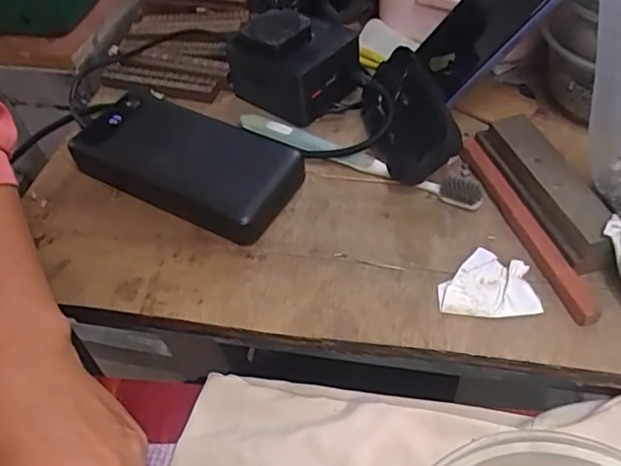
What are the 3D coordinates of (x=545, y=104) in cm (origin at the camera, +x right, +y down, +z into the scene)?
(17.5, -9.6, 42.2)

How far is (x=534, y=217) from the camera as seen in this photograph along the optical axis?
1.111ft

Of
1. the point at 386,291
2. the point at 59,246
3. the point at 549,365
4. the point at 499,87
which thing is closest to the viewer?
the point at 549,365

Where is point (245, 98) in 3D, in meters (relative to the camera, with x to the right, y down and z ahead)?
(-0.052, -0.107, 0.451)

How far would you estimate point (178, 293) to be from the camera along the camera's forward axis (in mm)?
335

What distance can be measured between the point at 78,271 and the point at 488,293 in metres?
0.246

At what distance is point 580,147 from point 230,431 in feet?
0.972

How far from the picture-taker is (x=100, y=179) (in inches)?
15.73

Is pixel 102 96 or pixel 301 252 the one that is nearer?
pixel 301 252

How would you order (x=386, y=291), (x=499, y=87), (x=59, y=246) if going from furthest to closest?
(x=499, y=87) > (x=59, y=246) > (x=386, y=291)

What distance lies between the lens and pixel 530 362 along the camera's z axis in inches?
11.59

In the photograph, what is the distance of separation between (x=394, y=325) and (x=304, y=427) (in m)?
0.073

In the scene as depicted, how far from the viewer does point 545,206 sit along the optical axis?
0.334 m

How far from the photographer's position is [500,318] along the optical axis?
0.312 m

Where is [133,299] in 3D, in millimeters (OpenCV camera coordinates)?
(-105, 39, 334)

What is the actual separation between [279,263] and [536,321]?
150 millimetres

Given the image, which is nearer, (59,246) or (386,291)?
(386,291)

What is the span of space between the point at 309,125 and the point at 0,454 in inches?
11.30

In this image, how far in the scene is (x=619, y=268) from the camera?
1.006ft

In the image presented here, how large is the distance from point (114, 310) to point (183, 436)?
0.276 feet

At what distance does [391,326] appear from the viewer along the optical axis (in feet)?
1.025

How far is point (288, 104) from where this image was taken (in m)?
0.422

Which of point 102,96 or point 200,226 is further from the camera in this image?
point 102,96
